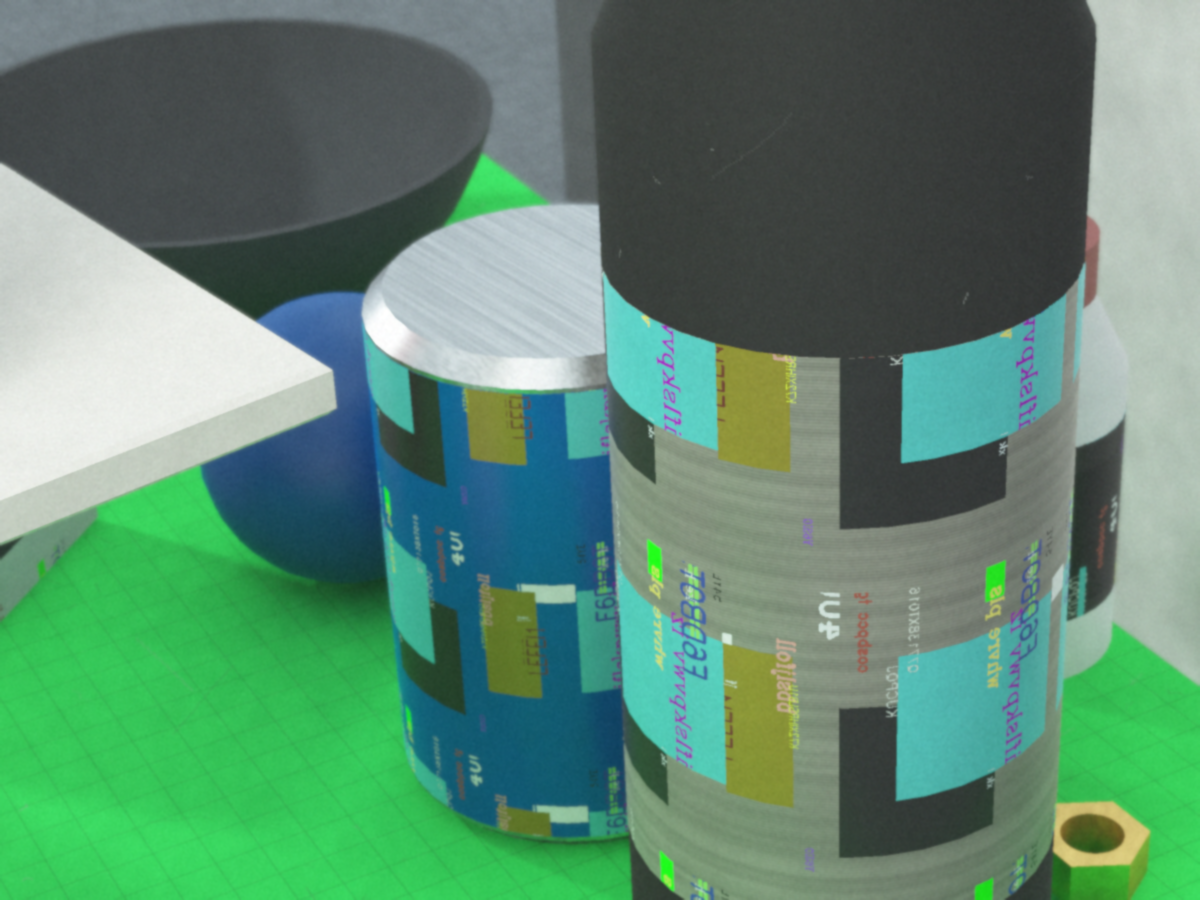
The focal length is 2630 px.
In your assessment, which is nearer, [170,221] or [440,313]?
[440,313]

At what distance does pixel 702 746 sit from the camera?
16.84 inches

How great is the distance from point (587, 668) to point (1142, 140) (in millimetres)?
448

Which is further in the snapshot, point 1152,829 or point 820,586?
point 1152,829

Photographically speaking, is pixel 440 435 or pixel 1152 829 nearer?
pixel 440 435

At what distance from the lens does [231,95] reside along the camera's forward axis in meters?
0.791

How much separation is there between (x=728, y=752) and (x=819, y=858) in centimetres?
2.4

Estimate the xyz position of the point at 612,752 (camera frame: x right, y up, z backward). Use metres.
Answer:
(0.002, -0.059, -0.511)

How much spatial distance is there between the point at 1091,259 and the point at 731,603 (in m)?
0.157

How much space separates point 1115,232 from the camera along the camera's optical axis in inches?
35.79

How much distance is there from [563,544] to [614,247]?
0.324ft

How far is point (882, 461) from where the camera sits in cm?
39.0

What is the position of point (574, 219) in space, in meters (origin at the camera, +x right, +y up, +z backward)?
(-0.005, 0.046, -0.522)

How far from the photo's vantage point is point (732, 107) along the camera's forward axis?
14.49 inches

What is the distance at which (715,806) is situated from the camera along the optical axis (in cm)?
43.2

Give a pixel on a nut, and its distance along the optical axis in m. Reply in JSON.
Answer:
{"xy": [1098, 852], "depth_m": 0.515}

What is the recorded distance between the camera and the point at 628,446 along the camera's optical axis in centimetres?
41.5

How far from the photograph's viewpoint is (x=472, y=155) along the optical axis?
70.1 cm
